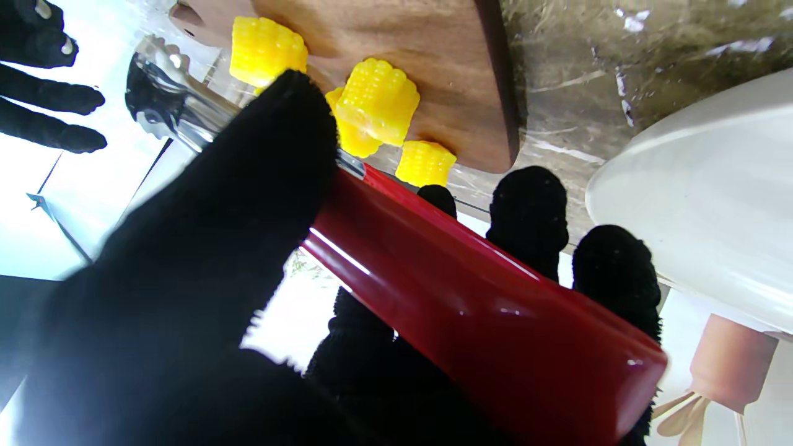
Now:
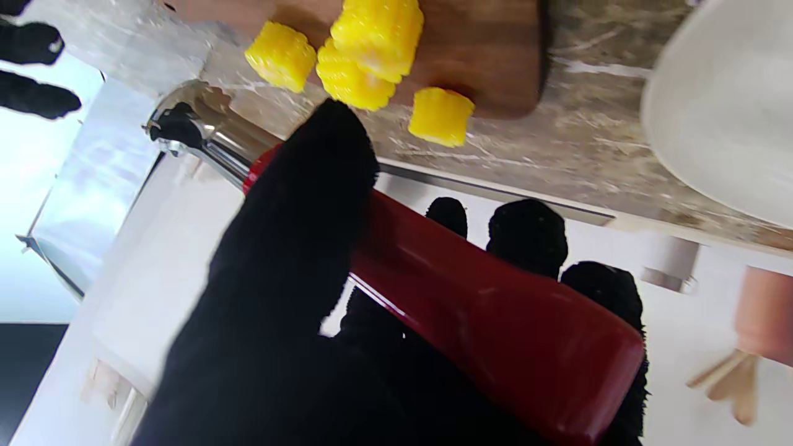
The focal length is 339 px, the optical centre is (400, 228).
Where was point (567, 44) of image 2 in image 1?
[535, 128]
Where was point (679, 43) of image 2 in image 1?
[604, 173]
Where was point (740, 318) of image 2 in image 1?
[696, 361]
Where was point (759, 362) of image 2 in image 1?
[708, 404]
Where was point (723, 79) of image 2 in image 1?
[657, 187]
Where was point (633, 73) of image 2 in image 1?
[590, 159]
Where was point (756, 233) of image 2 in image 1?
hidden
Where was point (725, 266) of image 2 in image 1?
[689, 310]
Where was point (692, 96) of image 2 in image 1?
[630, 198]
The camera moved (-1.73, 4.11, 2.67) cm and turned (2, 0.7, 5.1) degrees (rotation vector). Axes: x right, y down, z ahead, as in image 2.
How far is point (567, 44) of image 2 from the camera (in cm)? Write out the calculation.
Match in image 1: (535, 128)
Lens distortion: small
Corrected for the turn = (535, 128) rotated by (-2, -0.7, -5.1) degrees = (520, 130)
Shift in y = 130 − 44 = 86 px
Pixels from centre = 130 − 228 = -98 px
Depth = (focal length × move down − pixels from centre × move ahead) ÷ shift = (339 × 4.11 − (-98) × 2.67) ÷ 86 = (1393.29 − (-261.66)) ÷ 86 = 1654.95 ÷ 86 = 19.2 cm
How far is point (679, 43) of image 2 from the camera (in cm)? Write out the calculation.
Match in image 1: (604, 173)
Lens distortion: small
Corrected for the turn = (604, 173) rotated by (-2, -0.7, -5.1) degrees = (592, 168)
Shift in y = 168 − 43 = 125 px
Pixels from centre = 168 − 228 = -60 px
Depth = (focal length × move down − pixels from centre × move ahead) ÷ shift = (339 × 4.11 − (-60) × 2.67) ÷ 125 = (1393.29 − (-160.2)) ÷ 125 = 1553.49 ÷ 125 = 12.4 cm
